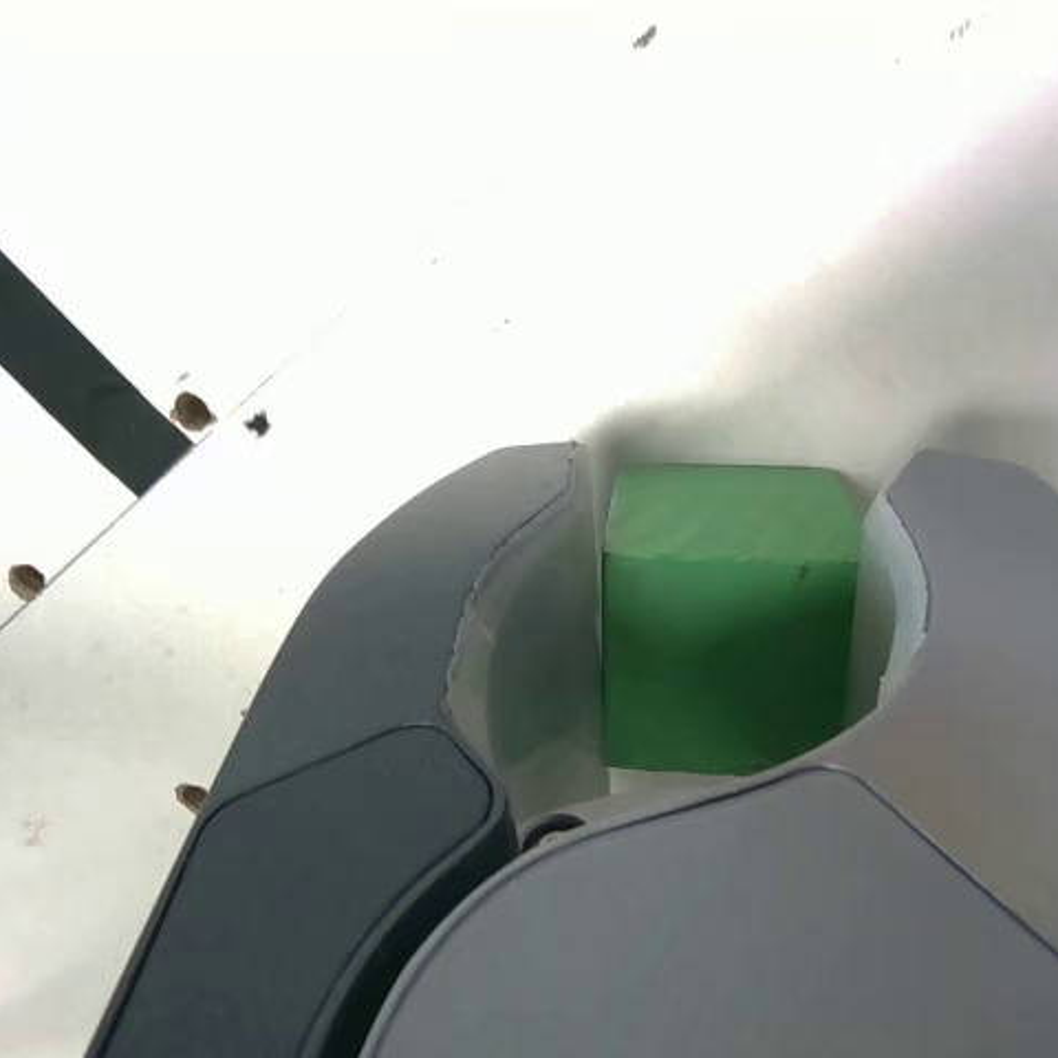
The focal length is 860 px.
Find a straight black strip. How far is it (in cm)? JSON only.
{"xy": [31, 333], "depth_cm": 17.2}
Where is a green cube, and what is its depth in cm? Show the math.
Location: (728, 622)
Edges: (602, 614), (851, 625)
Span in the image = sqrt((851 - 602)**2 + (625 - 614)**2) = 249 px
Actual span ~ 3.5 cm
Distance = focal length * actual span / span in the image = 860 * 3.5 / 249 = 12.1 cm
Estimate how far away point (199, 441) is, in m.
0.177
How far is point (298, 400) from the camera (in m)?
0.170
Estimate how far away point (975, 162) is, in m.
0.139
